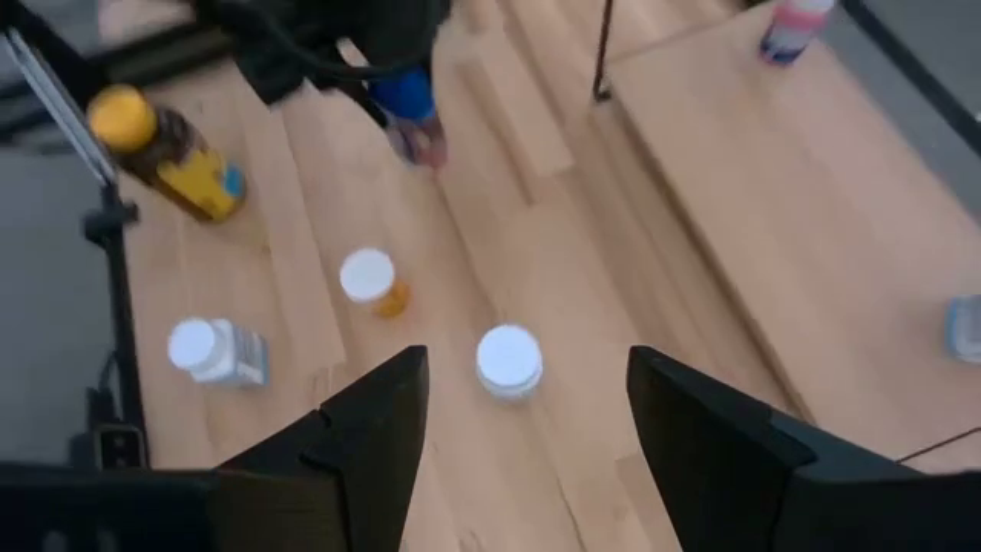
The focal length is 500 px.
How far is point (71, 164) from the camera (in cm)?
57.1
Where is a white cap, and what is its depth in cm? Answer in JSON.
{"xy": [365, 269], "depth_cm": 41.3}
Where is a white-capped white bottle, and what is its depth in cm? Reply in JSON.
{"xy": [219, 351], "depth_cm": 39.7}
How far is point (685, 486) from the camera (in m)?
0.082
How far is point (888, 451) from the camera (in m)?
0.346
